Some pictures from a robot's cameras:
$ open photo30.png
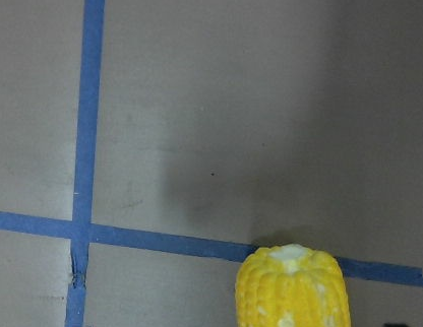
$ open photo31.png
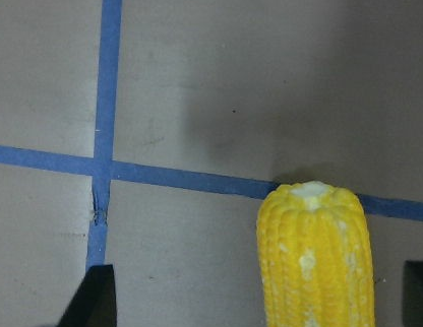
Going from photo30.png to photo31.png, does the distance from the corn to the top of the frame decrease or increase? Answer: Decrease.
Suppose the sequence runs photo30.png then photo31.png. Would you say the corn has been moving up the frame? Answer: Yes.
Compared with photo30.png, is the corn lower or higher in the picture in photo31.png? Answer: Higher.
